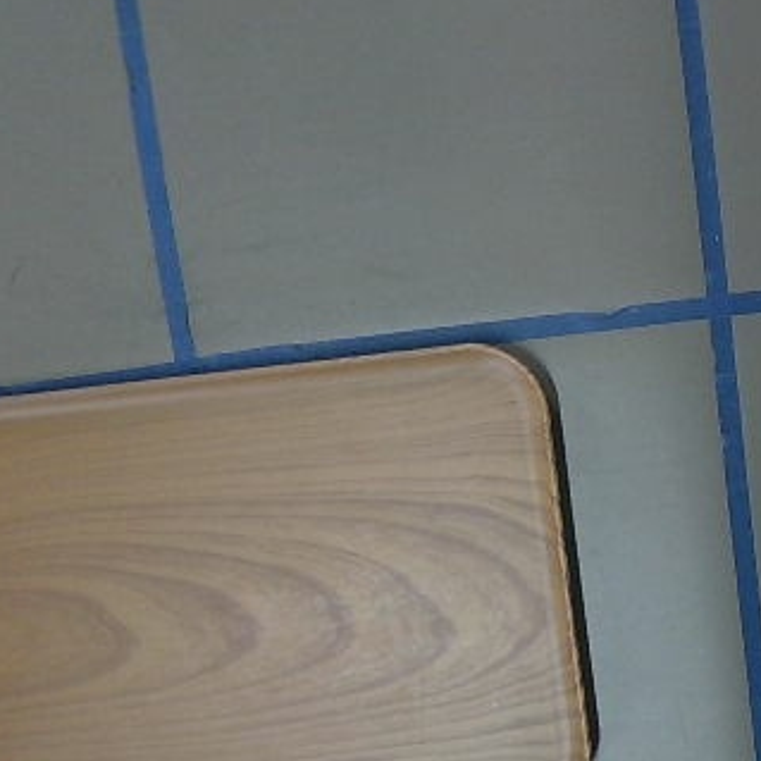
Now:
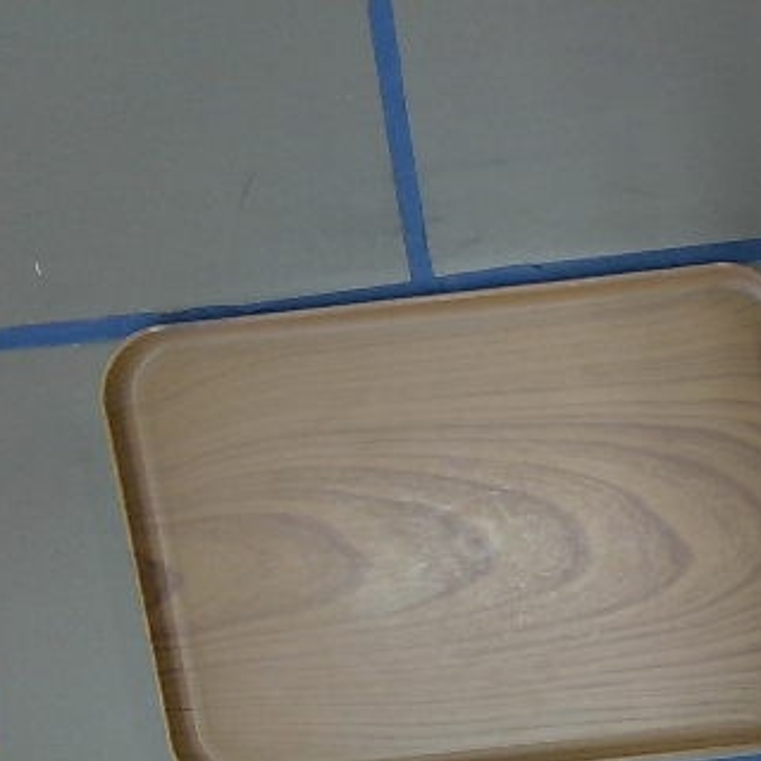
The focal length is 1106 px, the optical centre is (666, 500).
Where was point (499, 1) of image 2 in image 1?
[255, 95]
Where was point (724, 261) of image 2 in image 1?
[474, 341]
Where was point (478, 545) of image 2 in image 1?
[243, 620]
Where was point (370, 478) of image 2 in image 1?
[136, 554]
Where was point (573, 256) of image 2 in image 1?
[332, 337]
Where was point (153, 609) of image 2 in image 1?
out of view
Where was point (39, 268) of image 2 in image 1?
out of view
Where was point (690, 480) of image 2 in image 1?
[451, 556]
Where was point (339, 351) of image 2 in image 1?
[105, 430]
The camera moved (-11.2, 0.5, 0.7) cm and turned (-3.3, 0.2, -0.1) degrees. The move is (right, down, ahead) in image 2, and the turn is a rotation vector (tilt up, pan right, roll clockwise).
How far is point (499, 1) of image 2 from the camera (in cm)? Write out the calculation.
Same point in image 1: (255, 95)
Lens distortion: small
Without the rotation = (255, 95) rotated by (3.3, -0.2, 0.1) degrees = (242, 20)
Parallax in x = 242 - 499 = -257 px
Pixels from centre = 242 - 666 = -424 px
Depth = (focal length * move right - pixels from centre * move ahead) / parallax = (1106 * (-11.2) - (-424) * 0.7) / (-257) = (-12387.2 - (-296.8)) / (-257) = -12090.4 / (-257) = 47.0 cm
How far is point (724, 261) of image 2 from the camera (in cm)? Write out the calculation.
Same point in image 1: (474, 341)
Lens distortion: small
Without the rotation = (474, 341) rotated by (3.3, -0.2, 0.1) degrees = (468, 275)
Parallax in x = 468 - 724 = -256 px
Pixels from centre = 468 - 666 = -198 px
Depth = (focal length * move right - pixels from centre * move ahead) / parallax = (1106 * (-11.2) - (-198) * 0.7) / (-256) = (-12387.2 - (-138.6)) / (-256) = -12248.6 / (-256) = 47.8 cm
